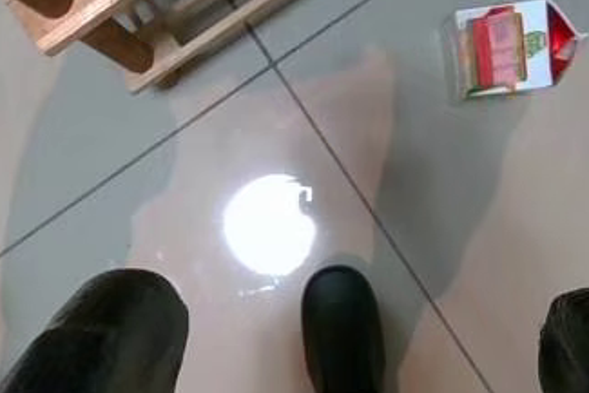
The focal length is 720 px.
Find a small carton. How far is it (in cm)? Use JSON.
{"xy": [510, 46], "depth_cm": 57.1}
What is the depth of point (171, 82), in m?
0.67
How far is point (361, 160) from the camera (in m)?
0.65
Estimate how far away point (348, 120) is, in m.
0.64
